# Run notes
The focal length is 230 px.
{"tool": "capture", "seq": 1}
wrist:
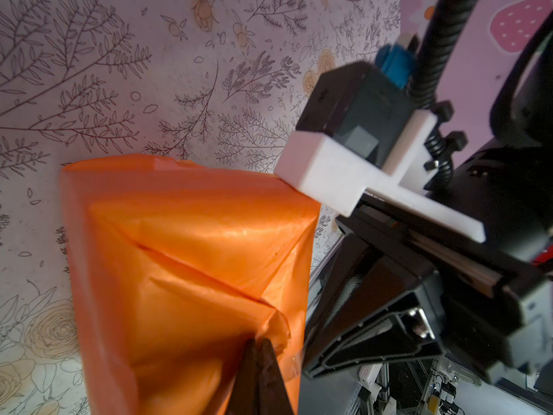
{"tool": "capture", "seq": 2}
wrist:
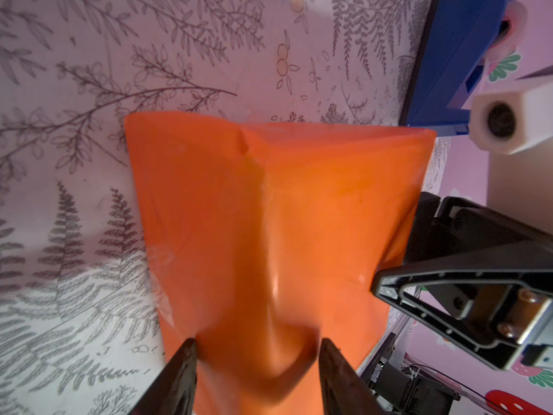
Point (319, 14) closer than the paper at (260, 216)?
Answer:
No
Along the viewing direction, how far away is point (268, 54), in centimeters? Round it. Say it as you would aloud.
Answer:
Fourteen centimetres
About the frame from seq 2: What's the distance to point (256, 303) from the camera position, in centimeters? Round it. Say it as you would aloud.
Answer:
Seven centimetres
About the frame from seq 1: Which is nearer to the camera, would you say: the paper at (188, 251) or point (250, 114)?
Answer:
The paper at (188, 251)
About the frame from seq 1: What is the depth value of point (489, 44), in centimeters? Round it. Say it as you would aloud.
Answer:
Forty-two centimetres
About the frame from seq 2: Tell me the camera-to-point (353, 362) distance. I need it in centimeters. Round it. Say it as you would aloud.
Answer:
Fourteen centimetres
